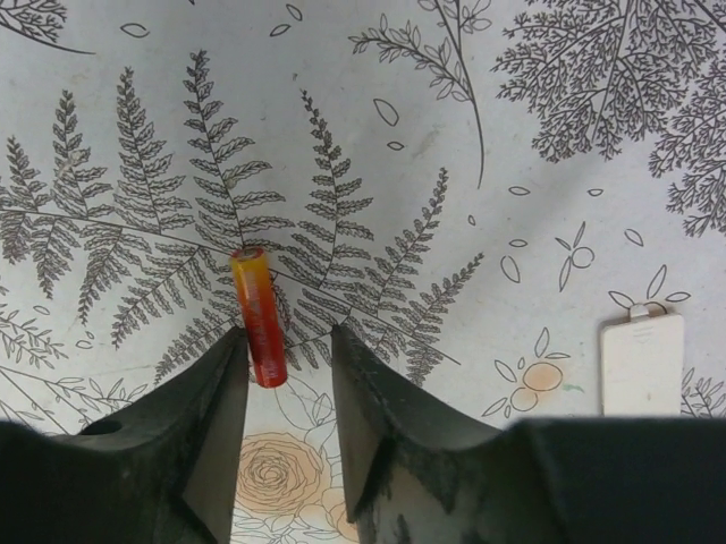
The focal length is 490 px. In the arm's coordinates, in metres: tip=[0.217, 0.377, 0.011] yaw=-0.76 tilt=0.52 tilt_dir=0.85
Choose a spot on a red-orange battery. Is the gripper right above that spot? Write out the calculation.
Red-orange battery: at (248, 260)
Spot straight below the gripper: (289, 334)
Error right in the image: about -0.011 m
Error up in the image: about 0.026 m
Image right, in the arm's axes = (cos(yaw), sin(yaw)) = (cos(-0.76), sin(-0.76)) = (0.725, -0.689)
Image up, in the arm's axes = (-sin(yaw), cos(yaw)) = (0.689, 0.725)
Move = error right * image right + error up * image up = -0.011 * (0.725, -0.689) + 0.026 * (0.689, 0.725) = (0.010, 0.026) m
New position = tip + move = (0.217, 0.377) + (0.010, 0.026) = (0.227, 0.403) m
Length of the move = sqrt(0.010^2 + 0.026^2) = 0.028 m
Lined up (within 0.02 m)? 0.028 >= 0.02, so no
